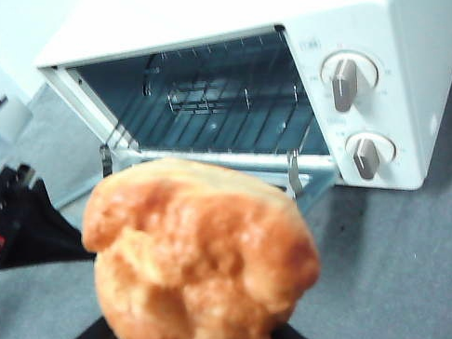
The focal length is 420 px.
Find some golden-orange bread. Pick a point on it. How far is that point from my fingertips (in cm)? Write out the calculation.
Where the fingertips would meet: pixel (190, 307), depth ≈ 12.3 cm
Golden-orange bread: pixel (199, 264), depth ≈ 8.1 cm
Ahead = object depth - fingertip depth = 8.1 - 12.3 = -4.2 cm
Right of the fingertips ≈ 0.1 cm
Down from the fingertips ≈ -1.9 cm
Distance = √(ahead² + right² + down²) = √((-4.2)² + 0.1² + (-1.9)²) = 4.6 cm
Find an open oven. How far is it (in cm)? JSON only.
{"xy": [403, 39], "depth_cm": 25.3}
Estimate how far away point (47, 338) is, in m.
0.496
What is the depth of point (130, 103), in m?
0.533
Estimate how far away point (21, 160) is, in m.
0.812
